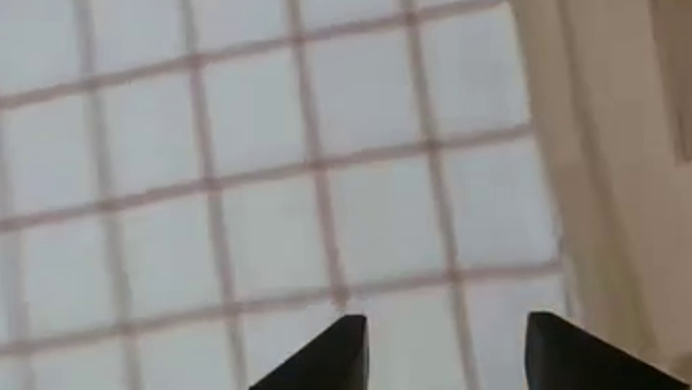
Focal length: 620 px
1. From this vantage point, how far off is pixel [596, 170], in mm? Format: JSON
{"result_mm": 301}
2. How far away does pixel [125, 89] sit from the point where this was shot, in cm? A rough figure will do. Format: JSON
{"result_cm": 35}
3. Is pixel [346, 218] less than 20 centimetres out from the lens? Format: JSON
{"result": false}
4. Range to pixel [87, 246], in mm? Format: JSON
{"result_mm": 342}
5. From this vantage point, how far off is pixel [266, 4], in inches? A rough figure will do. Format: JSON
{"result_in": 13}
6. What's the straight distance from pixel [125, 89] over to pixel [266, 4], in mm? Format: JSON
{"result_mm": 87}
